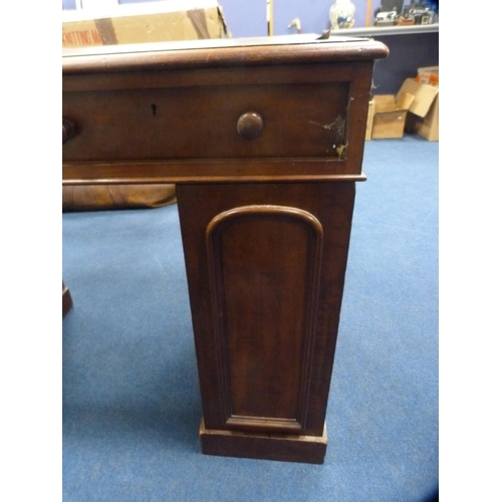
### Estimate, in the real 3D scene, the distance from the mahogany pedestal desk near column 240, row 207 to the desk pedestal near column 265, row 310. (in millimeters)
In the real scene, the mahogany pedestal desk near column 240, row 207 and the desk pedestal near column 265, row 310 are separated by 238 mm, point to point.

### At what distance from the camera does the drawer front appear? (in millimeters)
The distance from the camera to the drawer front is 848 mm.

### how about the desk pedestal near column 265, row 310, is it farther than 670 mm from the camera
yep

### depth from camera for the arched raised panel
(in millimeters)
As far as I can tell, the arched raised panel is 1033 mm from the camera.

